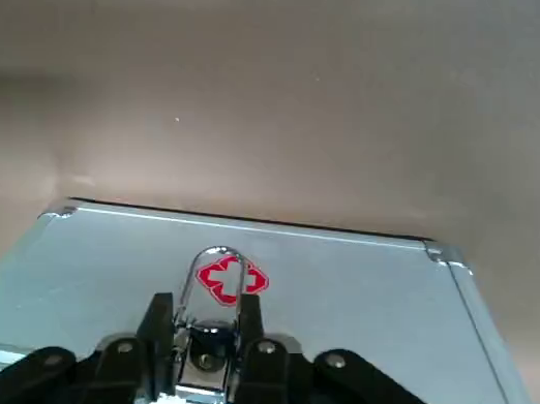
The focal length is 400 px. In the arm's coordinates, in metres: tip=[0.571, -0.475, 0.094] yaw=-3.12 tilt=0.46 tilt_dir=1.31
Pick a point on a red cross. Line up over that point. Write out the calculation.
Red cross: pixel (257, 280)
Where the gripper would land: (208, 315)
Gap right in the picture ≈ 0.017 m
Gap up in the picture ≈ -0.017 m (measured parallel to the ground, though from here the point appears above the landing spot)
Picture right, in the arm's axes = (cos(yaw), sin(yaw)) = (cos(-3.12), sin(-3.12)) = (-1.000, -0.022)
Picture up, in the arm's axes = (-sin(yaw), cos(yaw)) = (0.022, -1.000)
Move = gap right · picture right + gap up · picture up = 0.017 · (-1.000, -0.022) + (-0.017) · (0.022, -1.000) = (-0.017, 0.017) m
Goal = tip + move = (0.571, -0.475) + (-0.017, 0.017) = (0.554, -0.458) m
Distance to move = √((-0.017)² + 0.017²) = 0.024 m
Lined up before the move (within 0.02 m)? 0.024 ≥ 0.02, so no
